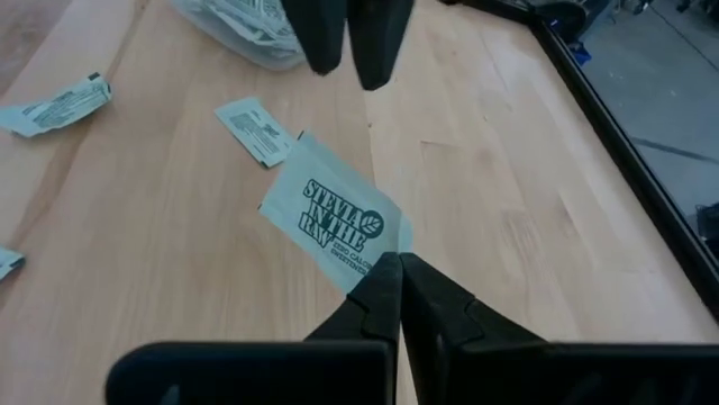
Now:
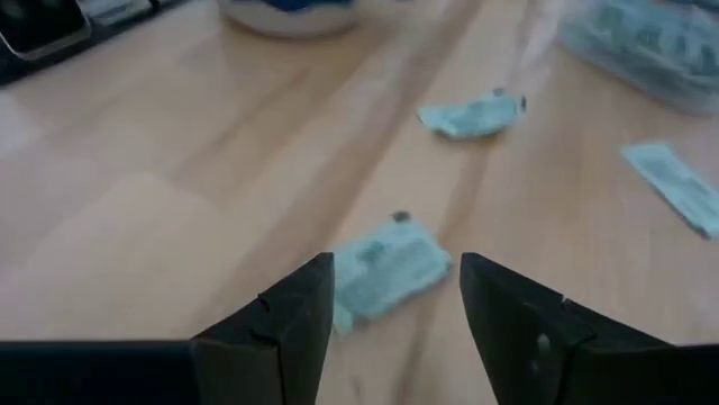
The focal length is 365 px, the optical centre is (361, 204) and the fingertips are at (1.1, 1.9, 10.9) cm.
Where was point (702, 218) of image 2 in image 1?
[266, 155]
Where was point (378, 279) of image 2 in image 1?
out of view
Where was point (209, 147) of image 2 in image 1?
out of view
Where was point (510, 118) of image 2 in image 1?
[102, 102]
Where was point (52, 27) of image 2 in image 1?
out of view
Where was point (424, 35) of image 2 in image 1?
[10, 18]
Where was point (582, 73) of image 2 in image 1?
[196, 37]
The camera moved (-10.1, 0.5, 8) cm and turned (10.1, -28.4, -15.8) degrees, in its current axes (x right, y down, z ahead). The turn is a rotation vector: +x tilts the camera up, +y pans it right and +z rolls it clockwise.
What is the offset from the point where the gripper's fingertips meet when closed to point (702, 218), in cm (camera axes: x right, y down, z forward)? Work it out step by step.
Match in image 1: (266, 155)
Lens distortion: small
Corrected for the turn = (266, 155) rotated by (-10.1, 28.4, 15.8) degrees = (457, 222)
Shift in x = 457 − 702 = -245 px
Pixels from centre = 457 − 361 = 96 px
Depth = (focal length × move right − pixels from centre × move ahead) / shift = (365 × (-10.1) − 96 × 8) / (-245) = (-3686.5 − 768) / (-245) = -4454.5 / (-245) = 18.2 cm
Right of the camera ≈ 17.2 cm
Down from the camera ≈ 0.7 cm
Offset = (right, down, depth) − fingertips = (17.2, 0.7, 18.2) − (1.1, 1.9, 10.9) = (16.1, -1.2, 7.3) cm
If I closed now, would that point be between the fingertips? no
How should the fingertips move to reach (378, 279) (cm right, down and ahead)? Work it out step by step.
Match in image 1: out of view, so can't triangulate
Depth ≈ 13.2 cm
Right of the camera = (x − centre x) × depth / focal length = (378 − 361) × 13.2 / 365 = 0.6 cm
Down from the camera = (y − centre y) × depth / focal length = (279 − 204) × 13.2 / 365 = 2.7 cm
Offset = (right, down, depth) − fingertips = (0.6, 2.7, 13.2) − (1.1, 1.9, 10.9) = (-0.5, 0.8, 2.3) cm
If I closed now, would that point be between the fingertips? no
